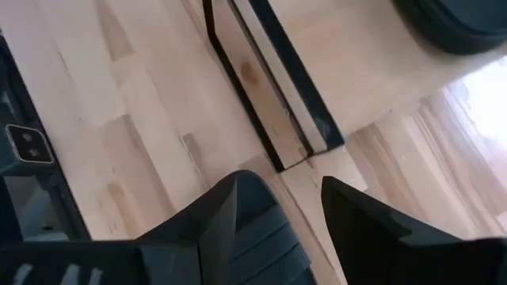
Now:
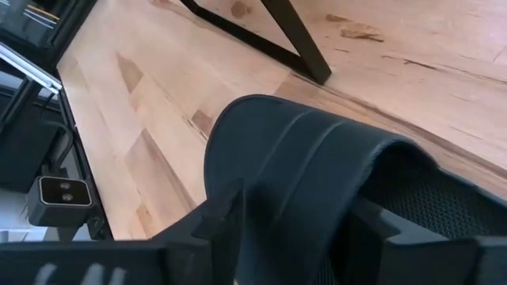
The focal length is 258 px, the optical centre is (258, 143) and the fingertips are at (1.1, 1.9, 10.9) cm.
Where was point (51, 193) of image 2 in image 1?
[22, 147]
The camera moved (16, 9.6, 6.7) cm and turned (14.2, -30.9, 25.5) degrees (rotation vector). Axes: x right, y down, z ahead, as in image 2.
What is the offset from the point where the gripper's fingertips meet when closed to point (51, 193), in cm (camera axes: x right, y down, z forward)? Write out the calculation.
In image 1: (22, 147)
Lens distortion: small
With the camera's turn undone = (22, 147) rotated by (-14.2, 30.9, -25.5) degrees = (226, 259)
Parallax in x = 226 - 51 = 175 px
Pixels from centre = 226 - 258 = -32 px
Depth = (focal length * move right - pixels from centre * move ahead) / parallax = (258 * 16 - (-32) * 6.7) / 175 = (4128 - (-214.4)) / 175 = 4342.4 / 175 = 24.8 cm
Right of the camera: about -20.2 cm
Down from the camera: about 4.9 cm
Offset = (right, down, depth) - fingertips = (-20.2, 4.9, 24.8) - (1.1, 1.9, 10.9) = (-21.3, 3.0, 13.9) cm
Would closing now pinch that exact spot? no
